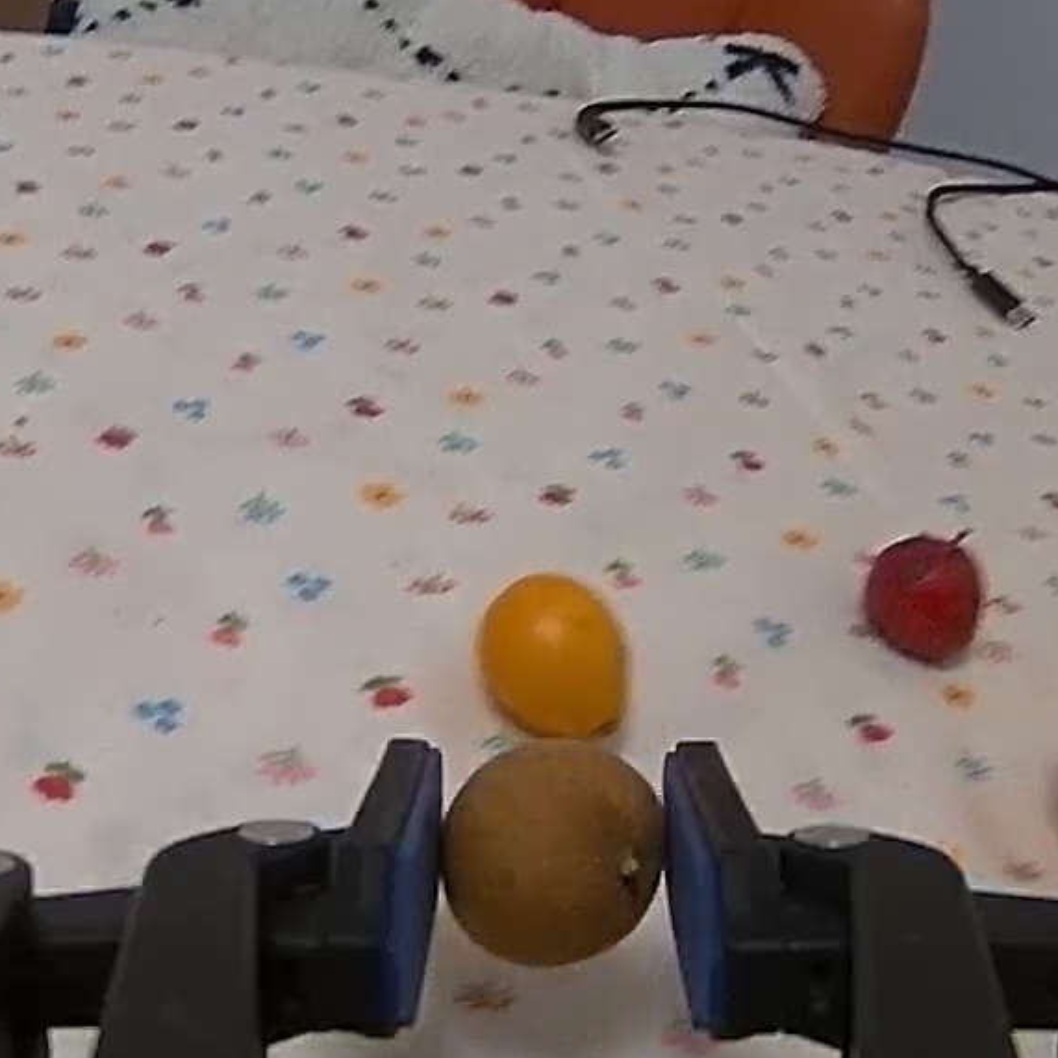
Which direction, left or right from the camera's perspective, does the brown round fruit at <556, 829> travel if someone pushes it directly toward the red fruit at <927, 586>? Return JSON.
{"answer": "right"}
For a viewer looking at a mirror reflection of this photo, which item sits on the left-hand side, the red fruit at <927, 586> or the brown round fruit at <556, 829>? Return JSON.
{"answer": "the red fruit"}
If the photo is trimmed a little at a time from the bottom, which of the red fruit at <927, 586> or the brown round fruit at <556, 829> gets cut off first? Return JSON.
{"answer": "the brown round fruit"}
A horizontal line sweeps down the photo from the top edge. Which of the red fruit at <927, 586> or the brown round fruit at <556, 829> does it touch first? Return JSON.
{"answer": "the red fruit"}
